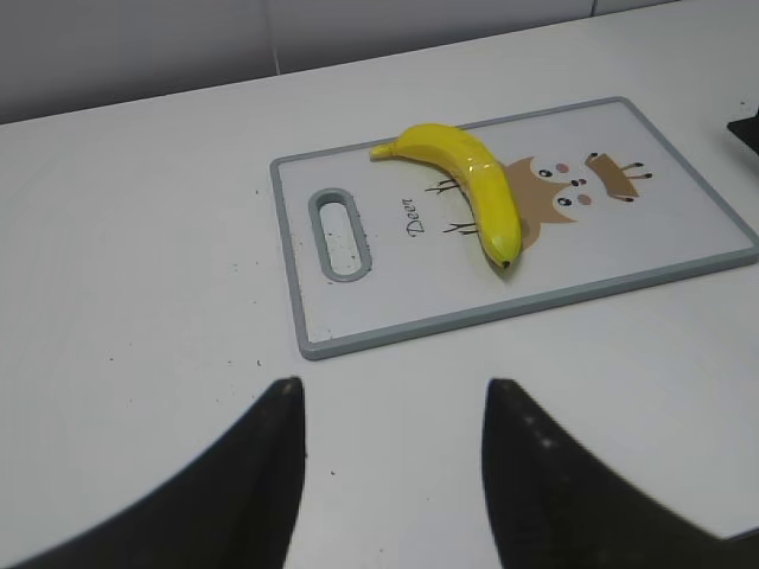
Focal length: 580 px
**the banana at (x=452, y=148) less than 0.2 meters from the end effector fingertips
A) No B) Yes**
A) No

